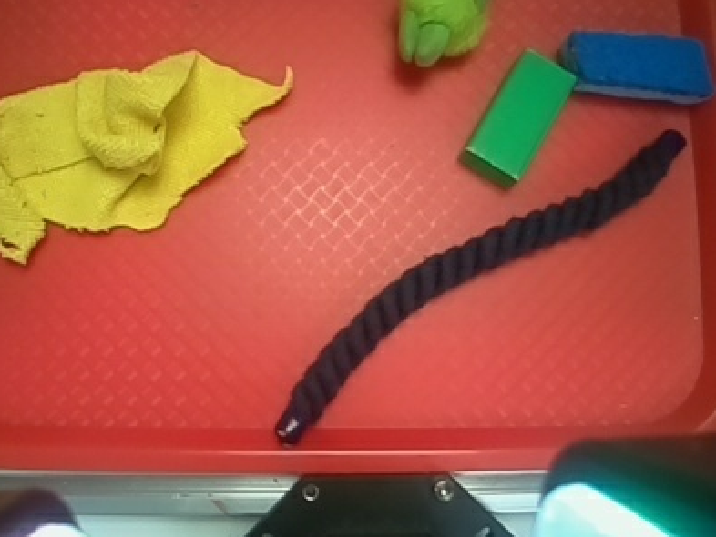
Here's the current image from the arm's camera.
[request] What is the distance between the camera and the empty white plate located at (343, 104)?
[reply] Empty white plate not visible
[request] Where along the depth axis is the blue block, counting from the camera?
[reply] 29.1 cm
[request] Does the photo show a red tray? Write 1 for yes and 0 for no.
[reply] 1
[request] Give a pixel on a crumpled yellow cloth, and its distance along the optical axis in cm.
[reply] (92, 146), 25.5 cm
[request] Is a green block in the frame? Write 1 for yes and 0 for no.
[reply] 1
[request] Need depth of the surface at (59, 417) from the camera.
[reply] 26.4 cm
